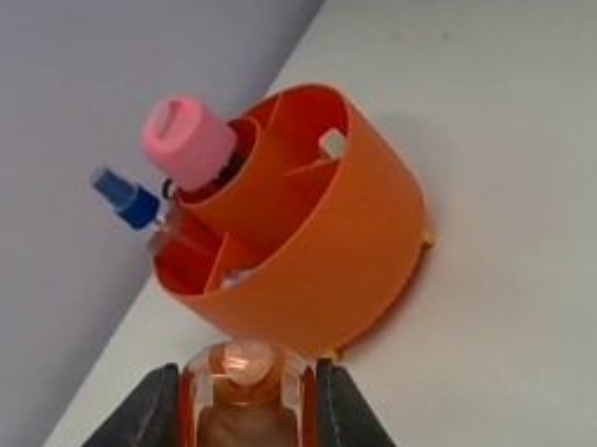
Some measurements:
- Determine whether the pink marker at 188,139 is narrower than 27 mm. Answer yes or no.
- no
- How far is the pink marker at 188,139 from me, looking through this camera?
- The depth is 474 mm.
